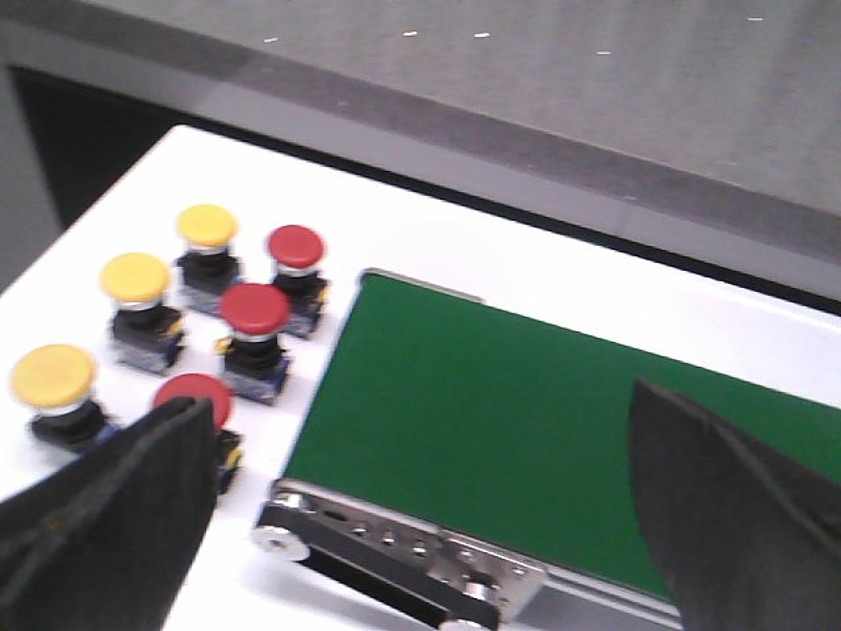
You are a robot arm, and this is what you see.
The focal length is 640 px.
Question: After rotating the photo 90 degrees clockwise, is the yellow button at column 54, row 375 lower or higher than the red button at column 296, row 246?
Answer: higher

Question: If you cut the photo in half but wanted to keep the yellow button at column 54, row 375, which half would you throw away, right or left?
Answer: right

